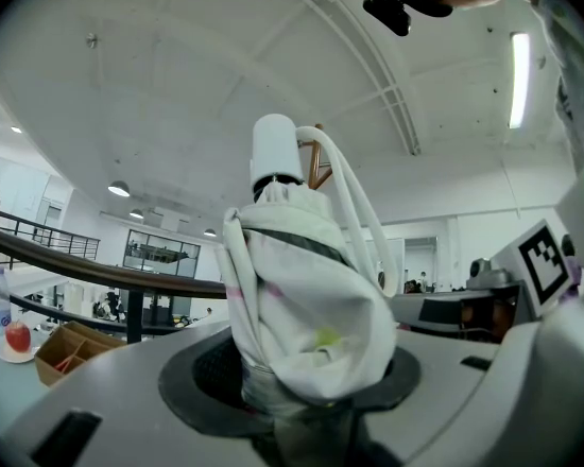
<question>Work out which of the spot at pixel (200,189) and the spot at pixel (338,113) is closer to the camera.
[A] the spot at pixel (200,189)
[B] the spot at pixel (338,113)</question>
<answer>B</answer>
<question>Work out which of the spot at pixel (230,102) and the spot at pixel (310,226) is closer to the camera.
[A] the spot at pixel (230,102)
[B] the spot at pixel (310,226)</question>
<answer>B</answer>
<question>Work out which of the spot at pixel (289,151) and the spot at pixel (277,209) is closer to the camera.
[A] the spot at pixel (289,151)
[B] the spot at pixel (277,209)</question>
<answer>B</answer>
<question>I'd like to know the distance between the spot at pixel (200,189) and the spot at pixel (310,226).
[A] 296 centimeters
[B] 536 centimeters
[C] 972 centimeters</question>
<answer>B</answer>
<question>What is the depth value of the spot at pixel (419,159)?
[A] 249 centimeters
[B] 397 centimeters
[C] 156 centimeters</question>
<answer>A</answer>
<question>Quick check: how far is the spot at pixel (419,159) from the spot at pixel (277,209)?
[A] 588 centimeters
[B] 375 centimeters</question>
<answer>B</answer>
